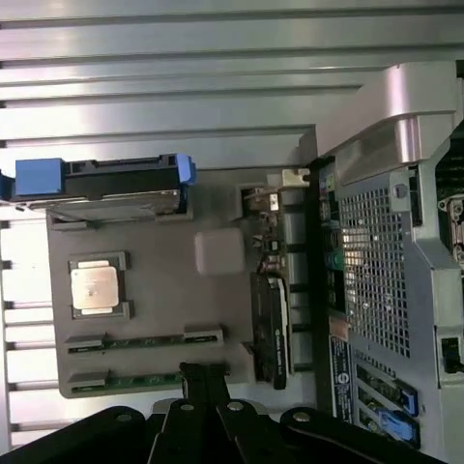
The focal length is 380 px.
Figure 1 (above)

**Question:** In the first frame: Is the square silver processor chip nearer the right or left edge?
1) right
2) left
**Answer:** 2) left

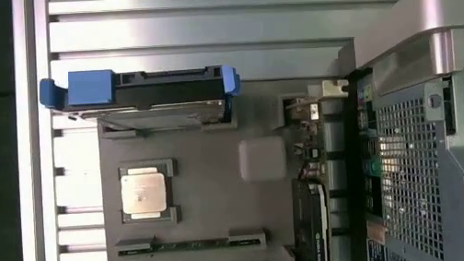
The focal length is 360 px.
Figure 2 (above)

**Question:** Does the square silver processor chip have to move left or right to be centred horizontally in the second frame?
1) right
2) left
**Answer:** 1) right

